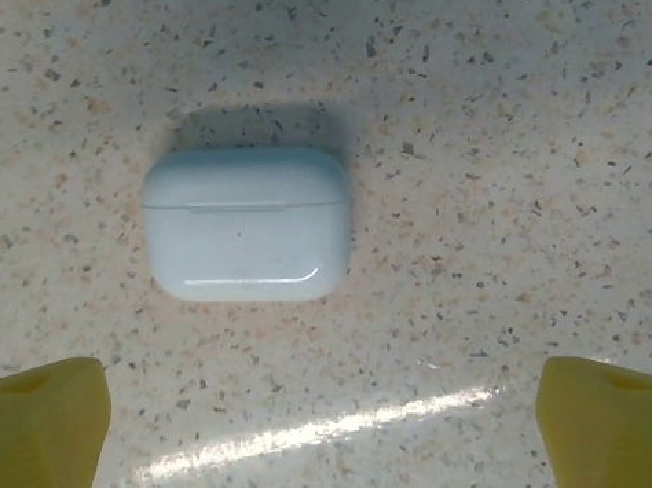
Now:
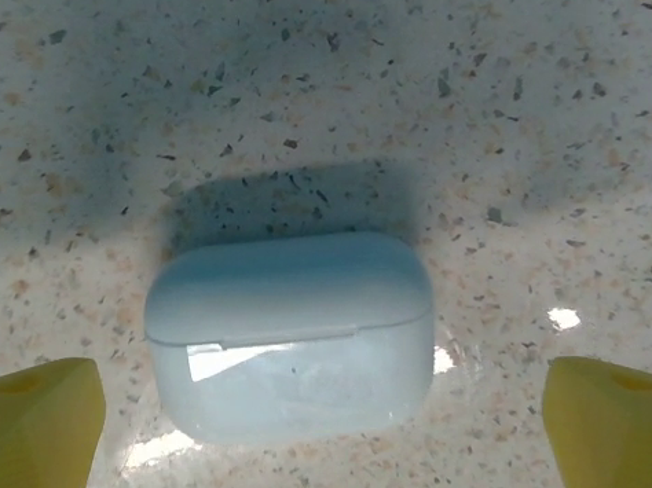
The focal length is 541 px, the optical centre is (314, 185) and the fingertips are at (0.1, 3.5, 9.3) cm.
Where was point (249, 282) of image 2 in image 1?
[213, 167]
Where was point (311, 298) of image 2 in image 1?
[254, 180]
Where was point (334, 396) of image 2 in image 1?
[268, 260]
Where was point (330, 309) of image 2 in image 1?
[267, 190]
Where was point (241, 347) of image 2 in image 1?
[203, 213]
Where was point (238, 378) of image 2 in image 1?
[200, 237]
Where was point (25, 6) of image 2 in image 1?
out of view
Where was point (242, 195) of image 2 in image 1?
[222, 121]
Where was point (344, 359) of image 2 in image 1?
[275, 229]
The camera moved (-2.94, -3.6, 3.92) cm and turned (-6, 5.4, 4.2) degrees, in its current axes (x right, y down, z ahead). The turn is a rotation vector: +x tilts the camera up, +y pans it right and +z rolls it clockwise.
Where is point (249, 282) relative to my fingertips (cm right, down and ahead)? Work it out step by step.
Match in image 1: (213, 167)
Lens distortion: small
With the camera's turn undone = (213, 167) rotated by (6, -5.4, -4.2) degrees = (155, 118)
Parallax in y = 118 - 282 = -164 px
Pixels from centre = 118 - 185 = -67 px
Depth = (focal length · move down - pixels from centre · move ahead) / parallax = (541 · (-3.6) - (-67) · 3.92) / (-164) = (-1947.6 - (-262.64)) / (-164) = -1684.96 / (-164) = 10.3 cm
Right of the camera = (x - centre x) · depth / focal length = (249 - 314) · 10.3 / 541 = -1.2 cm
Down from the camera = (y - centre y) · depth / focal length = (282 - 185) · 10.3 / 541 = 1.8 cm
From the fingertips = (right, down, depth) - fingertips = (-1.2, 1.8, 10.3) - (0.1, 3.5, 9.3) = (-1.3, -1.7, 1.0) cm
Between the fingers? no
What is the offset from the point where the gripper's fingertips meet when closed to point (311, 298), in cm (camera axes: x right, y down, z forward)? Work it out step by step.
Match in image 1: (254, 180)
Lens distortion: small
With the camera's turn undone = (254, 180) rotated by (6, -5.4, -4.2) degrees = (199, 129)
Parallax in y = 129 - 298 = -169 px
Pixels from centre = 129 - 185 = -56 px
Depth = (focal length · move down - pixels from centre · move ahead) / parallax = (541 · (-3.6) - (-56) · 3.92) / (-169) = (-1947.6 - (-219.52)) / (-169) = -1728.08 / (-169) = 10.2 cm
Right of the camera = (x - centre x) · depth / focal length = (311 - 314) · 10.2 / 541 = -0.1 cm
Down from the camera = (y - centre y) · depth / focal length = (298 - 185) · 10.2 / 541 = 2.1 cm
From the fingertips = (right, down, depth) - fingertips = (-0.1, 2.1, 10.2) - (0.1, 3.5, 9.3) = (-0.2, -1.4, 0.9) cm
Between the fingers? maybe
